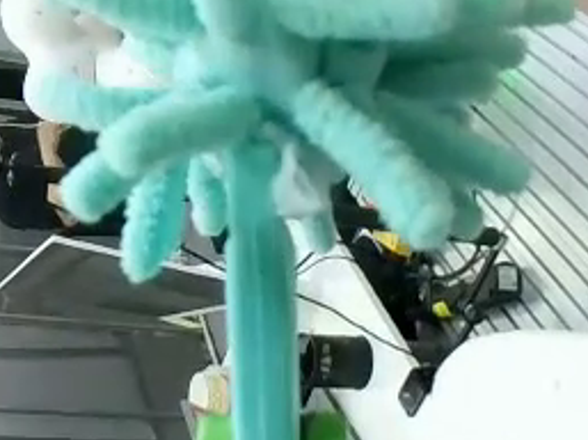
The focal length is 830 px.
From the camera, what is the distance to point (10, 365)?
390.1cm

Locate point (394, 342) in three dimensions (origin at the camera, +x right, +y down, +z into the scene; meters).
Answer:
(0.141, 0.169, 1.135)

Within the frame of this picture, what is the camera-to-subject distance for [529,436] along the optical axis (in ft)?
1.52

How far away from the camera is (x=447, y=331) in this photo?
1.14m

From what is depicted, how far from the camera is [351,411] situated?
119.7cm

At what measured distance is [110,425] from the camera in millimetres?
3916

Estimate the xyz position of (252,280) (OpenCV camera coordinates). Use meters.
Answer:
(-0.006, 0.008, 0.113)

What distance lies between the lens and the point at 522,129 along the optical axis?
1090 mm

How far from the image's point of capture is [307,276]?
4.439 ft

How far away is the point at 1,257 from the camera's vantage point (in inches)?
180.69

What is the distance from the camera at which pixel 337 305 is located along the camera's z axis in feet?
4.16
